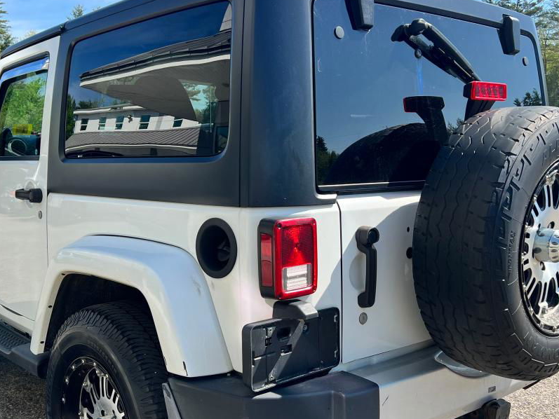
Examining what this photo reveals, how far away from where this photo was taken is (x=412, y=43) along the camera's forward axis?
2432 millimetres

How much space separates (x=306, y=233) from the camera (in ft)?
6.48

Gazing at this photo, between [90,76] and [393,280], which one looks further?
[90,76]

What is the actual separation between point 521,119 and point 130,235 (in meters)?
1.44

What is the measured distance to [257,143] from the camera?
75.8 inches

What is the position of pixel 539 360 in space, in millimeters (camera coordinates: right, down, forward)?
(865, 506, 2147)

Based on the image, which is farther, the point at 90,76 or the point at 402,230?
the point at 90,76

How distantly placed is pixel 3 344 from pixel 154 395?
4.94ft

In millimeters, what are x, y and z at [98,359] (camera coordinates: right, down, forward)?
(-663, 551, 2263)

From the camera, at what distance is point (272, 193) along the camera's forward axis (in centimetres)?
194

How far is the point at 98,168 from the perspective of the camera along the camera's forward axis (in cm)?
255

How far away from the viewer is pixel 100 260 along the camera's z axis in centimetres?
226

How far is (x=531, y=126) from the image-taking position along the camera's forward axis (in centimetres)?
212

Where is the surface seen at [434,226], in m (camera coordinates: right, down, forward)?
(0.51, 0.06, 2.09)

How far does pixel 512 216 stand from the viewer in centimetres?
199

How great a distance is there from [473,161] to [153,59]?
122 centimetres

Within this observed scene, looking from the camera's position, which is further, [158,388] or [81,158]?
[81,158]

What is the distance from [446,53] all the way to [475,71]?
0.27 metres

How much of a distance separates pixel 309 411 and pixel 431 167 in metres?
0.92

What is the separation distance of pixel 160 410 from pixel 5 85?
7.62ft

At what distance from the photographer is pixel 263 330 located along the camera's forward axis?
6.23 ft
